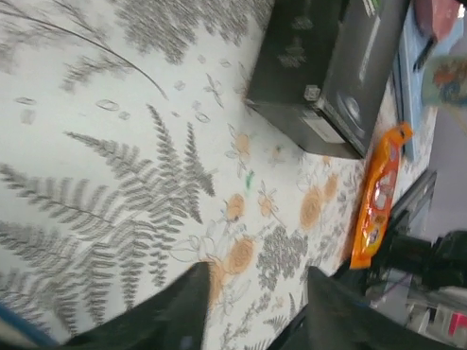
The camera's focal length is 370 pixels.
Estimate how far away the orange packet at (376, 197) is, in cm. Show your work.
Physical span ≈ 17.7 cm
Endpoints: (358, 267), (396, 126)
Span in the image = sqrt((396 - 358)^2 + (267 - 126)^2) = 146 px
Depth = focal length * physical span / span in the image = 370 * 17.7 / 146 = 44.9 cm
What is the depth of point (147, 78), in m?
0.176
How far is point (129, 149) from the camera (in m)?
0.177
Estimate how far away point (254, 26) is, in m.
0.228
